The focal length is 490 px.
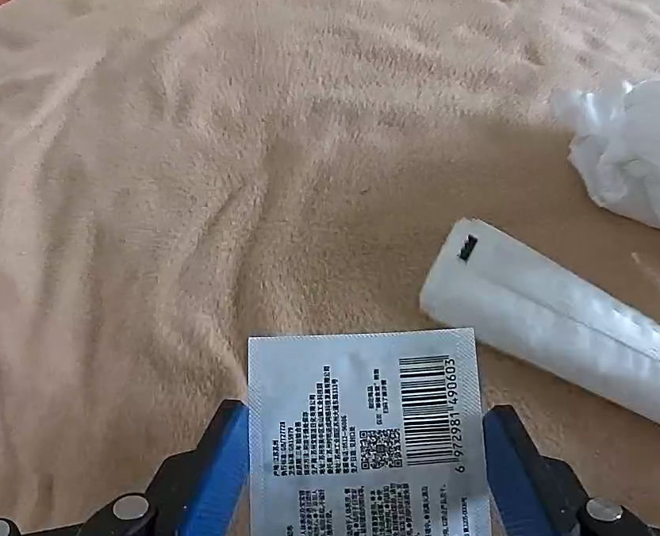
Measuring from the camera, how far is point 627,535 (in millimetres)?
60

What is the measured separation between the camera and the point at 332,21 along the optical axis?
23.1cm

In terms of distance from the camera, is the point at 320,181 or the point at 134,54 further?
the point at 134,54

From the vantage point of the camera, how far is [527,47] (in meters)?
0.229

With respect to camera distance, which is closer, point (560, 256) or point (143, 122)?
point (560, 256)

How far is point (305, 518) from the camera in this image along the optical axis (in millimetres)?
105

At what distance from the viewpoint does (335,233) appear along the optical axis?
0.172m

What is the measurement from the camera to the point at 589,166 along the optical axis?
178 millimetres

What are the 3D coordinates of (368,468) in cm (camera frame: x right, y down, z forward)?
(0.9, 4.8, 10.9)

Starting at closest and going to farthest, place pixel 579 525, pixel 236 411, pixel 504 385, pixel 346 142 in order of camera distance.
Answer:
pixel 579 525 < pixel 236 411 < pixel 504 385 < pixel 346 142

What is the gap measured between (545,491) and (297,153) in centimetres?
15.1

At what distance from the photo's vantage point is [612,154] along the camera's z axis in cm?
16.8

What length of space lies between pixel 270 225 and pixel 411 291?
5.5 cm

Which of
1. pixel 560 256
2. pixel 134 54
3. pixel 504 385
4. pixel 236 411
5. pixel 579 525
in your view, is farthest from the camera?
pixel 134 54

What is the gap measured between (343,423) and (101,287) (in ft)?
0.338

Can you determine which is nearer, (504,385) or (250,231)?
(504,385)

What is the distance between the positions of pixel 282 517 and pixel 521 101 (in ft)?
0.652

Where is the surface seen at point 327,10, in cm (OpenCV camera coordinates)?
(-0.3, -13.7, 23.5)

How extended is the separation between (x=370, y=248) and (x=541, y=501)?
0.110m

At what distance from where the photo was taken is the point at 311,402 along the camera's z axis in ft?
0.383

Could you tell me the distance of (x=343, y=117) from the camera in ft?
0.649

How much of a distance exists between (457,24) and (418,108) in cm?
7.8

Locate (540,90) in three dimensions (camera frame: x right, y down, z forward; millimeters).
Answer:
(101, -88, 212)
